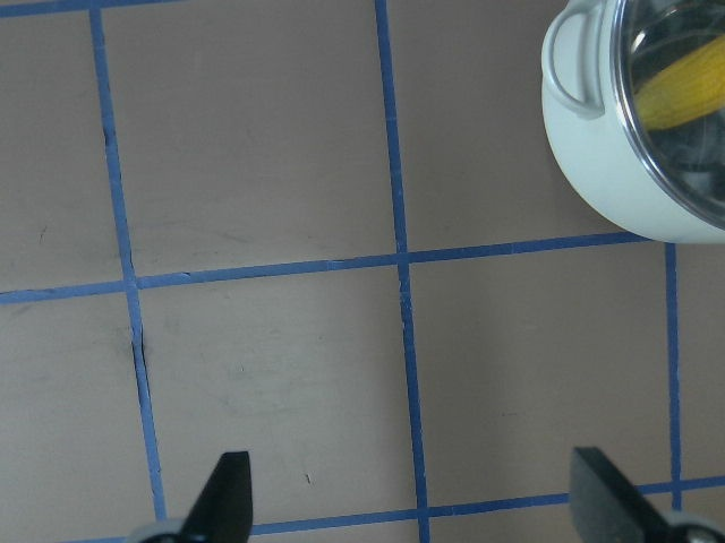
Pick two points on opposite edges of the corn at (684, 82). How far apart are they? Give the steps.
Physical span: about 4.2 cm
Edges: (674, 63), (702, 114)
Span in the image = sqrt((702 - 674)^2 + (114 - 63)^2) = 58 px
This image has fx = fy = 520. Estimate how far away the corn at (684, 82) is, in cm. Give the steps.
Distance from the camera = focal length * physical span / span in the image = 520 * 4.2 / 58 = 37.7 cm
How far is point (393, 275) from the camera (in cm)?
46.1
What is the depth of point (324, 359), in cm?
46.7
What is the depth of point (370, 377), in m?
0.470
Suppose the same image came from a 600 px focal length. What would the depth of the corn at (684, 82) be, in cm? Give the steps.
Distance from the camera = focal length * physical span / span in the image = 600 * 4.2 / 58 = 43.4 cm
